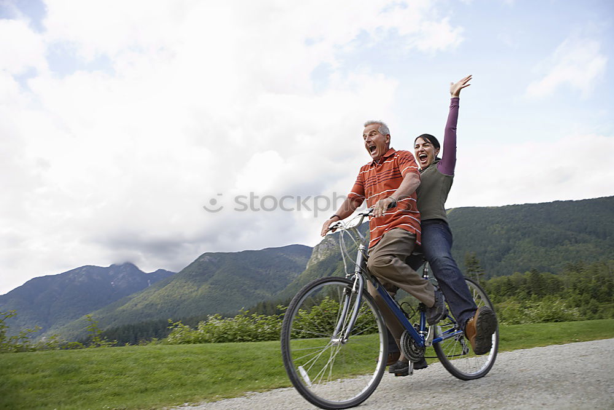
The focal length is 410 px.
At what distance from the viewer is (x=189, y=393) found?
4055 millimetres

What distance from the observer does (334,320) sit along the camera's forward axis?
3.26 m

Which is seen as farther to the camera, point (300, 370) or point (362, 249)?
point (362, 249)

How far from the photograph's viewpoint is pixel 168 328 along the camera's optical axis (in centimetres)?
1022

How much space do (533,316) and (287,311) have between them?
46.4 ft

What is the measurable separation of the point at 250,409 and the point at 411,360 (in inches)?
54.5

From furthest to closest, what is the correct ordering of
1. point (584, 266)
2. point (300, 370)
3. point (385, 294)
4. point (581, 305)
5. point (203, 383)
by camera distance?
point (584, 266) → point (581, 305) → point (203, 383) → point (385, 294) → point (300, 370)

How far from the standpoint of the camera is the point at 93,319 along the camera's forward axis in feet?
30.9

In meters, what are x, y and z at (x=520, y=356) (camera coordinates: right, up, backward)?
(2.67, -1.89, -5.08)

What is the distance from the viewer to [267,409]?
3232 millimetres

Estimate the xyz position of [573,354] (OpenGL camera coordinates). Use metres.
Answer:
(3.08, -1.73, -4.70)

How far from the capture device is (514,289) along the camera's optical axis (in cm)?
4597

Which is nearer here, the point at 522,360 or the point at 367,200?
the point at 367,200

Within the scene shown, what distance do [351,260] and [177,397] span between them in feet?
7.09

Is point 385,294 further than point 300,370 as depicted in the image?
Yes

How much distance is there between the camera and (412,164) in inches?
138

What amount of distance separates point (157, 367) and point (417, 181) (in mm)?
3712

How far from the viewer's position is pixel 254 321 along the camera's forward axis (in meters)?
9.71

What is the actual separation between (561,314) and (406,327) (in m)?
14.5

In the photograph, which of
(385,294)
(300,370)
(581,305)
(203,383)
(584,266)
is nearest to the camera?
(300,370)

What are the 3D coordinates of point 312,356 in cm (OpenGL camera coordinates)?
(4, -118, -315)

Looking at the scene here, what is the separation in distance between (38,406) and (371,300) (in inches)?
128

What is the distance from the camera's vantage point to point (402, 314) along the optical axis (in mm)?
3494
